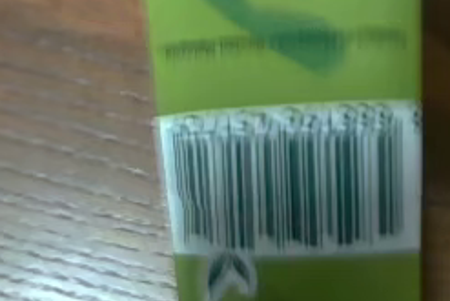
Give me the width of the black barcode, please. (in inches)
Best guess: 0.8 inches.
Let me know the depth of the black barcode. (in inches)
The depth is 3.2 inches.
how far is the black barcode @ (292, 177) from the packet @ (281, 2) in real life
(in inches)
Close to 0.9 inches.
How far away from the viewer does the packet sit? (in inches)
Roughly 3.1 inches from the viewpoint.
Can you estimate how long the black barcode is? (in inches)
About 1.4 inches.
